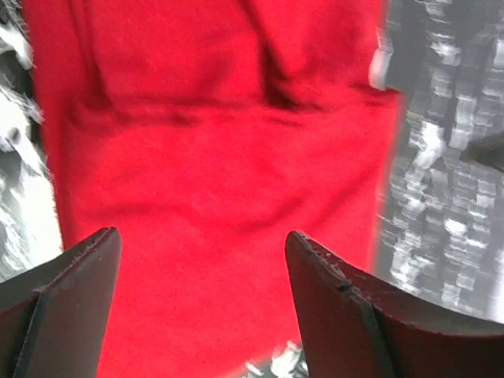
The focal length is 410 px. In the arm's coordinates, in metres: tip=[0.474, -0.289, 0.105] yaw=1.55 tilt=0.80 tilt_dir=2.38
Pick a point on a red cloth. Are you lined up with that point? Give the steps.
Red cloth: at (217, 125)
Where the gripper would land if lowered vertically: (121, 189)
Error right in the image ≈ 0.052 m
Error up in the image ≈ 0.029 m
Image right, in the arm's axes = (cos(yaw), sin(yaw)) = (cos(1.55), sin(1.55)) = (0.021, 1.000)
Image up, in the arm's axes = (-sin(yaw), cos(yaw)) = (-1.000, 0.021)
Move = error right × image right + error up × image up = 0.052 × (0.021, 1.000) + 0.029 × (-1.000, 0.021) = (-0.028, 0.053) m
Goal = tip + move = (0.474, -0.289) + (-0.028, 0.053) = (0.446, -0.236) m
Distance to move = √((-0.028)² + 0.053²) = 0.060 m
Lined up (within 0.02 m)? 0.060 ≥ 0.02, so no
